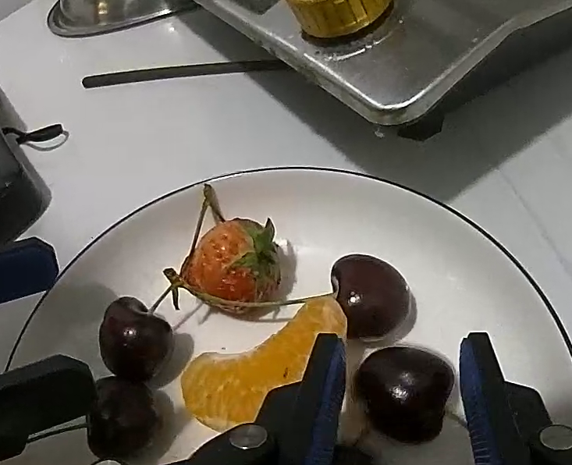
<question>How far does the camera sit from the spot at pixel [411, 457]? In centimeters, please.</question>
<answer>12.9</answer>
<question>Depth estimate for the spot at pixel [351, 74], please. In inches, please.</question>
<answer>6.3</answer>
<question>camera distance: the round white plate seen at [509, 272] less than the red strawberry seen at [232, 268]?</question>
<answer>Yes.</answer>
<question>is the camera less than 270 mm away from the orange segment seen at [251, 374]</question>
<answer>Yes.</answer>
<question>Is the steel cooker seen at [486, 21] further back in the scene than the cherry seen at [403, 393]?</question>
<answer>Yes.</answer>
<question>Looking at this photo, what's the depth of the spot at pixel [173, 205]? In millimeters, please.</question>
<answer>181</answer>
